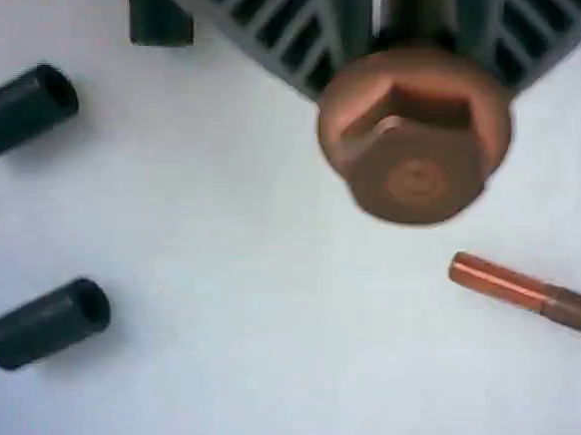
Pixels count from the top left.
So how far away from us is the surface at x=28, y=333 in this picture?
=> 22.7 centimetres.
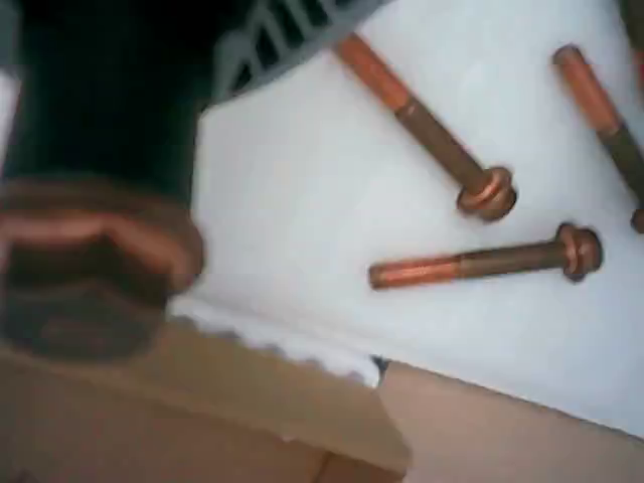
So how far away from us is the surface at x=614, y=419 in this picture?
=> 22.7 centimetres.
